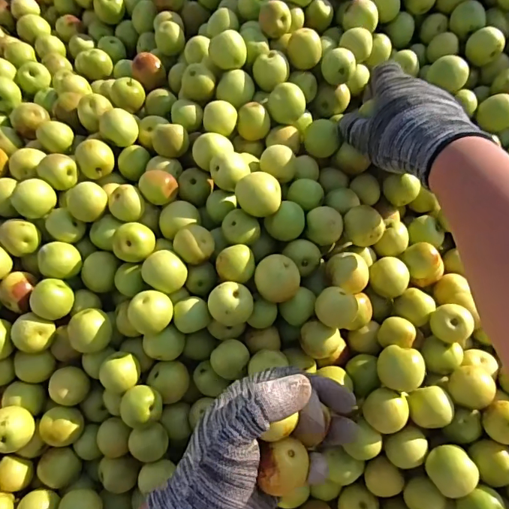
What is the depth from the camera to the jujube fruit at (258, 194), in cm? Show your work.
Edges: (258, 171), (258, 218)
True size parallel to the image plane: about 3.8 cm
Apparent size = 218 - 171 = 47 px
Focal length: about 430 px
Depth = focal length * true size / apparent size = 430 * 3.8 / 47 = 34.8 cm
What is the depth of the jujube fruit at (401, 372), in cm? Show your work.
Edges: (377, 369), (425, 369)
True size parallel to the image plane: about 3.9 cm
Apparent size = 425 - 377 = 48 px
Depth = focal length * true size / apparent size = 430 * 3.9 / 48 = 34.9 cm
